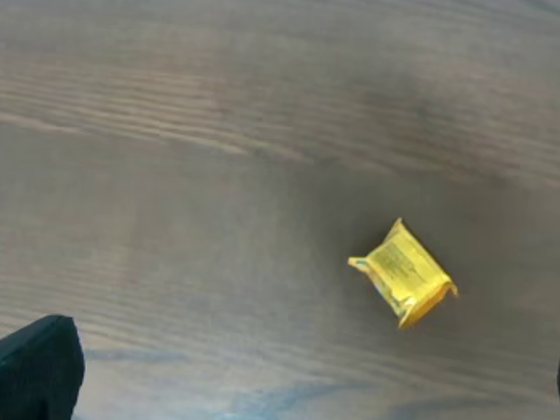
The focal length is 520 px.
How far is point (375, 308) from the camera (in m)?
0.42
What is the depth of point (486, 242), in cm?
45.2
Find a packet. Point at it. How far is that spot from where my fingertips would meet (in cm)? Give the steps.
Where the fingertips would meet: pixel (312, 344), depth ≈ 9.5 cm
Packet: pixel (401, 269), depth ≈ 41.2 cm
Ahead = object depth - fingertip depth = 41.2 - 9.5 = 31.7 cm
Right of the fingertips ≈ 6.7 cm
Down from the fingertips ≈ 5.3 cm
Straight-line distance = √(ahead² + right² + down²) = √(31.7² + 6.7² + 5.3²) = 32.8 cm
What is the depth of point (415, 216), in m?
0.46
